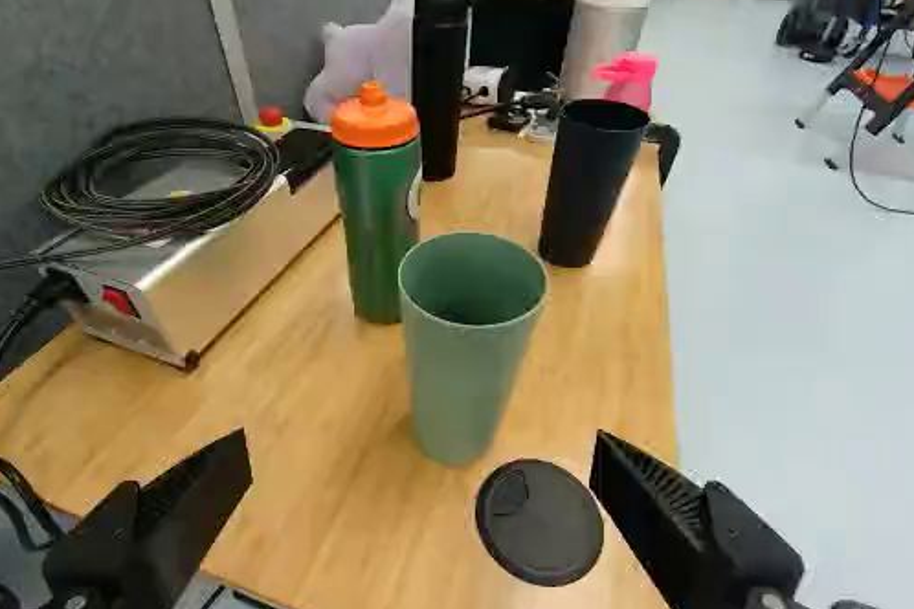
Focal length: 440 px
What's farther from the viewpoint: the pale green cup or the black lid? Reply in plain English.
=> I think the black lid.
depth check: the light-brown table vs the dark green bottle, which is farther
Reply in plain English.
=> That would be the dark green bottle.
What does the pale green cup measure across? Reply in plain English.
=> Probably around 6.9 cm.
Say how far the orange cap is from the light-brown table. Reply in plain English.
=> Around 29.2 cm, point to point.
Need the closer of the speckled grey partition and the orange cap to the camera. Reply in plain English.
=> The orange cap sits closer.
